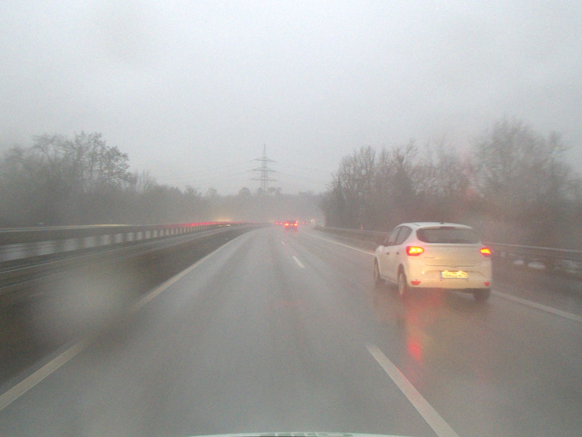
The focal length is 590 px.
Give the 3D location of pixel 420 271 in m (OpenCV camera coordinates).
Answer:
(2.27, 0.88, 10.37)

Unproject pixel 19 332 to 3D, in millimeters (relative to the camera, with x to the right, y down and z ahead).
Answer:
(-3633, 1455, 7774)

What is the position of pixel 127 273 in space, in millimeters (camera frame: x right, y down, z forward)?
(-4232, 1349, 15069)

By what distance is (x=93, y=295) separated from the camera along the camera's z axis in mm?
11146

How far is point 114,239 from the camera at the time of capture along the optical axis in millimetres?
15183

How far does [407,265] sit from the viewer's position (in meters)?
10.3

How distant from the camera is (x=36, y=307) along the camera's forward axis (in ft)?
30.5

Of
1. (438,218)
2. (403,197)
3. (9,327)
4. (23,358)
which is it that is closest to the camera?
(23,358)

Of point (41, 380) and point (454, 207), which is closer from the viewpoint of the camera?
point (41, 380)

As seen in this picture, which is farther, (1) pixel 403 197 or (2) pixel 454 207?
(1) pixel 403 197

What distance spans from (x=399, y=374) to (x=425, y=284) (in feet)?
14.7

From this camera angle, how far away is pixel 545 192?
115 ft

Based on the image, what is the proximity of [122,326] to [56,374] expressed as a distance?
2501mm

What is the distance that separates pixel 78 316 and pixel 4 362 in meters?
2.79

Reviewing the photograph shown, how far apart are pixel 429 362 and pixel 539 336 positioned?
185 centimetres

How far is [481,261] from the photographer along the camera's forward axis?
33.2 ft

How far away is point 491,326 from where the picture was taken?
10.0 m

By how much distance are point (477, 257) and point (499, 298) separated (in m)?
0.77

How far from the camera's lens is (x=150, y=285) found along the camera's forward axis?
12.8 m

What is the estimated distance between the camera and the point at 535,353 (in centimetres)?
989

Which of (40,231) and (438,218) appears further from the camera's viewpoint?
(438,218)

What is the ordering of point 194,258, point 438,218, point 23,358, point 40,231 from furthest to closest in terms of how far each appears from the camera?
point 194,258 → point 438,218 → point 40,231 → point 23,358

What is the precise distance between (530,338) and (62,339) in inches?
292
